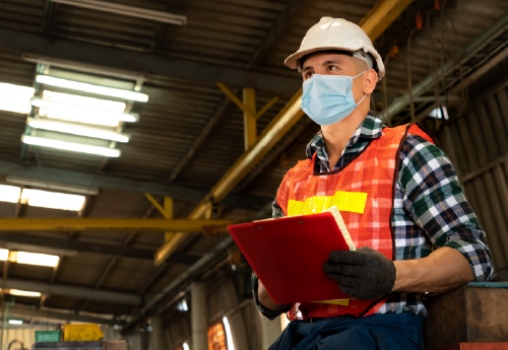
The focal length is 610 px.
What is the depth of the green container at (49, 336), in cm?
719.9
